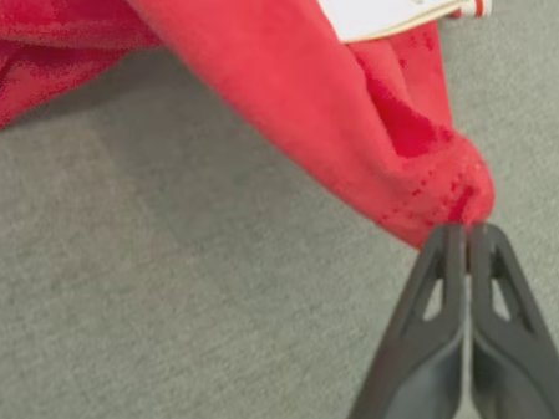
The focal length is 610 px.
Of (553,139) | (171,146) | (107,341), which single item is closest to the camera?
(107,341)

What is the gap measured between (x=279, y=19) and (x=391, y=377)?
9.2 centimetres

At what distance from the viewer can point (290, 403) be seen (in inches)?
7.59

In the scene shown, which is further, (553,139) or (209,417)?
(553,139)

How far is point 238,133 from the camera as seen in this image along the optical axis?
0.220 metres

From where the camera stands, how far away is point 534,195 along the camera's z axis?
252mm

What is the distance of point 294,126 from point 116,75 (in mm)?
106

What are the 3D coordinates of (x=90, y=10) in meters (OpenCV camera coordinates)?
(-0.054, -0.059, 0.197)

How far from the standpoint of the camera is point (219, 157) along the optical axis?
0.215 m

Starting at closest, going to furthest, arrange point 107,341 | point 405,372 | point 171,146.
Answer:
point 405,372 < point 107,341 < point 171,146

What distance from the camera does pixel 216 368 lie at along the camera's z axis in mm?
190

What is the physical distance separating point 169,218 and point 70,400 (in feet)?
0.190

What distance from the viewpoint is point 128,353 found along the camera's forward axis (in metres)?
0.185

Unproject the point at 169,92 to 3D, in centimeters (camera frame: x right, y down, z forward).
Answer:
(-3.5, -3.9, 22.0)

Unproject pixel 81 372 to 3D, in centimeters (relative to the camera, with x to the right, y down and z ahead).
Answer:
(-5.1, 4.4, 18.1)

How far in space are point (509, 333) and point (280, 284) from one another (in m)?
0.132

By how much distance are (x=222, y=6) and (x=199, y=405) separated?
0.111 meters

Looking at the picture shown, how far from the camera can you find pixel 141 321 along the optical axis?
18.9 centimetres

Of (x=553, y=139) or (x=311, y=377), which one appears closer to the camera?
(x=311, y=377)

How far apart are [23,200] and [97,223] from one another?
0.020 meters

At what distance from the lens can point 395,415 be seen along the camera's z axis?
6.7cm

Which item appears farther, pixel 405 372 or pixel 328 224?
pixel 328 224

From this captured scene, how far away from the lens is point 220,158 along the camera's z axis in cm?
21.5
